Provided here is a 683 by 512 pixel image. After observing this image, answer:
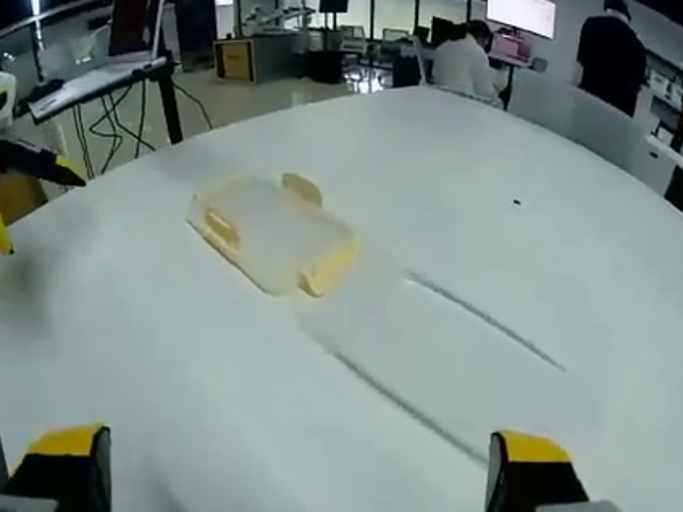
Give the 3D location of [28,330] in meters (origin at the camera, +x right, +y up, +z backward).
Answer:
(-0.280, -0.066, -0.204)

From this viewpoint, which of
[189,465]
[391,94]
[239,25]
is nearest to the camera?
[189,465]

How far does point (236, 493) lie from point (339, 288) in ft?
0.571

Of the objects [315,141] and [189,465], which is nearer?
[189,465]

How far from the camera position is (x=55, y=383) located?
17.4 centimetres

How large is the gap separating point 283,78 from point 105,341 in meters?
5.207

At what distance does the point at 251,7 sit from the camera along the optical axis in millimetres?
4876

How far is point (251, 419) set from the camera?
0.183m

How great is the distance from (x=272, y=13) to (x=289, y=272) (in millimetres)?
5576

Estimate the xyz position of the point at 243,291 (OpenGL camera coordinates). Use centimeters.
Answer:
(-8.0, -2.9, -26.6)

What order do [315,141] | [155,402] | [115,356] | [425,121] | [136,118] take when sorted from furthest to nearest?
[136,118] → [425,121] → [315,141] → [115,356] → [155,402]

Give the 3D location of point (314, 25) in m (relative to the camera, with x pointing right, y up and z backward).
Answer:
(-0.314, 3.764, -4.592)

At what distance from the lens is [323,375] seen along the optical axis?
0.212 meters

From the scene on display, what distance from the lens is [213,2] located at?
15.296 ft

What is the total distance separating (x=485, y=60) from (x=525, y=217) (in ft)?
7.040

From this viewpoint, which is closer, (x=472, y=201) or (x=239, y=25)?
(x=472, y=201)

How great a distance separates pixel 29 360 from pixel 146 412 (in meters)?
0.133

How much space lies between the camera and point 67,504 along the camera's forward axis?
43mm

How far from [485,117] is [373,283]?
734 mm

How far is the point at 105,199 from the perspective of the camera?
1.248ft

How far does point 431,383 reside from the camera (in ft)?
0.693

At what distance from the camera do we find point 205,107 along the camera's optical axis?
3.440 metres

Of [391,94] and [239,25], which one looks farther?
[239,25]
